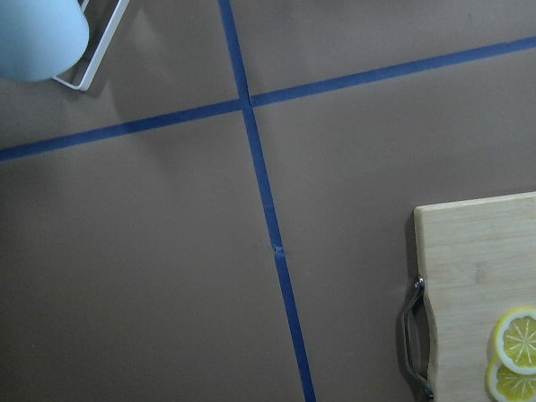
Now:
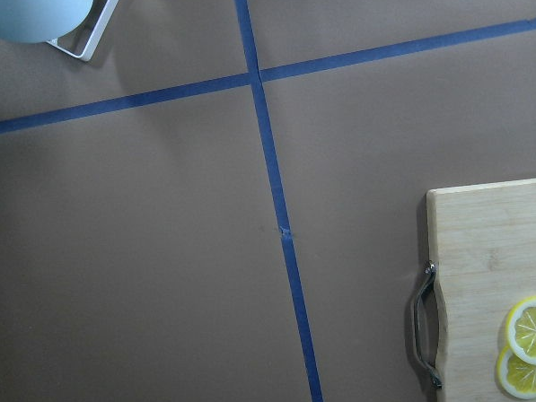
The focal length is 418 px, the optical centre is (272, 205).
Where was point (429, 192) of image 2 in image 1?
[416, 209]
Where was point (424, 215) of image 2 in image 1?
[412, 231]
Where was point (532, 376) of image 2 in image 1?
[522, 385]
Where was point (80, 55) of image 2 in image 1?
[78, 85]
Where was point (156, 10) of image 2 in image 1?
[150, 41]
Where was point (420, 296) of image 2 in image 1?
[410, 309]
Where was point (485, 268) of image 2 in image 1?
[472, 282]
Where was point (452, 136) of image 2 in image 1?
[437, 155]
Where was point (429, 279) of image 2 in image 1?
[418, 293]
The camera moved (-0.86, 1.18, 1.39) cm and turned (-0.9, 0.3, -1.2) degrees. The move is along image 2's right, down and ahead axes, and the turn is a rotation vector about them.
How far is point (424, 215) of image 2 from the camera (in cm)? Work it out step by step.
Same point in image 1: (412, 231)
Lens distortion: small
Without the rotation = (412, 231) rotated by (0.9, -0.3, 1.2) degrees = (409, 227)
Disparity in x = 409 - 424 = -15 px
Pixels from centre = 409 - 272 = 137 px
Depth = (focal length * move right - pixels from centre * move ahead) / disparity = (418 * (-0.86) - 137 * 1.39) / (-15) = (-359.48 - 190.43) / (-15) = -549.91 / (-15) = 36.7 cm
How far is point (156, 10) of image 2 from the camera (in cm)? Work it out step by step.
Same point in image 1: (150, 41)
Lens distortion: small
Without the rotation = (150, 41) rotated by (0.9, -0.3, 1.2) degrees = (150, 31)
Disparity in y = 31 - 10 = 21 px
Pixels from centre = 31 - 205 = -174 px
Depth = (focal length * move down - pixels from centre * move ahead) / disparity = (418 * 1.18 - (-174) * 1.39) / 21 = (493.24 - (-241.86)) / 21 = 735.1 / 21 = 35.0 cm
